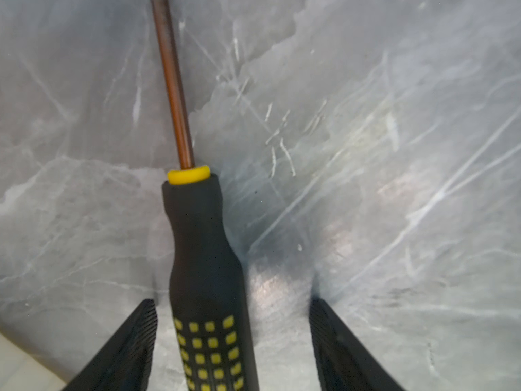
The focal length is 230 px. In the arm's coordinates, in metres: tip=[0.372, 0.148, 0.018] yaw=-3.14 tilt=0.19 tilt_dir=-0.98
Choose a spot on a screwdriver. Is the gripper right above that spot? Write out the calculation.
Screwdriver: at (207, 278)
Where the gripper would land: (235, 311)
Error right in the picture ≈ -0.007 m
Error up in the picture ≈ 0.028 m
Picture right, in the arm's axes = (cos(yaw), sin(yaw)) = (cos(-3.14), sin(-3.14)) = (-1.000, -0.002)
Picture up, in the arm's axes = (-sin(yaw), cos(yaw)) = (0.002, -1.000)
Move = error right × picture right + error up × picture up = -0.007 × (-1.000, -0.002) + 0.028 × (0.002, -1.000) = (0.007, -0.028) m
Goal = tip + move = (0.372, 0.148) + (0.007, -0.028) = (0.379, 0.120) m
Length of the move = √(0.007² + (-0.028)²) = 0.029 m
Lined up (within 0.02 m)? 0.029 ≥ 0.02, so no
